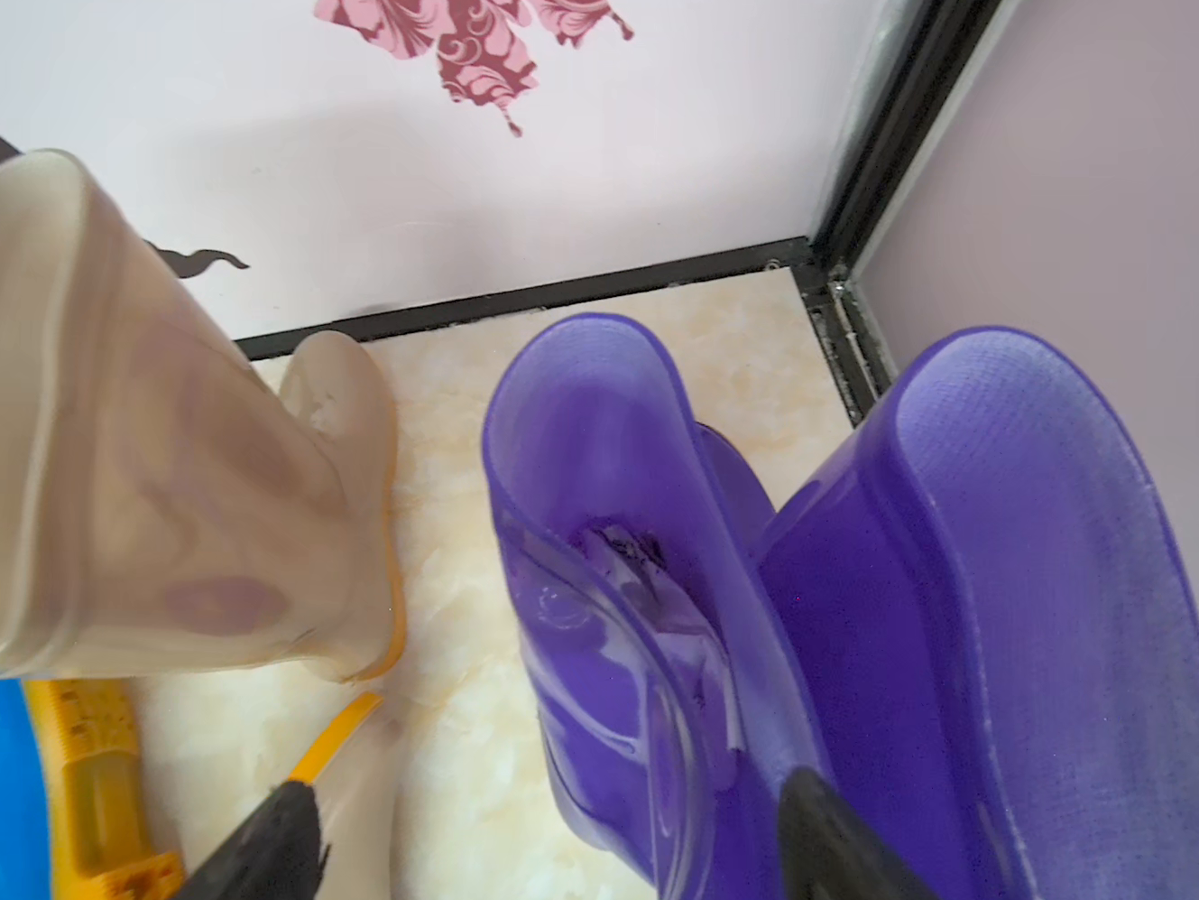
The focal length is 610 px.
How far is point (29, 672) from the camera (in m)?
0.151
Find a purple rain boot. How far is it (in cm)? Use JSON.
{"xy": [975, 582], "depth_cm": 13.4}
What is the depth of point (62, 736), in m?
0.321
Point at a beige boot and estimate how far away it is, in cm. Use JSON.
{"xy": [127, 518], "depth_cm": 17.8}
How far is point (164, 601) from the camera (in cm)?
18.9
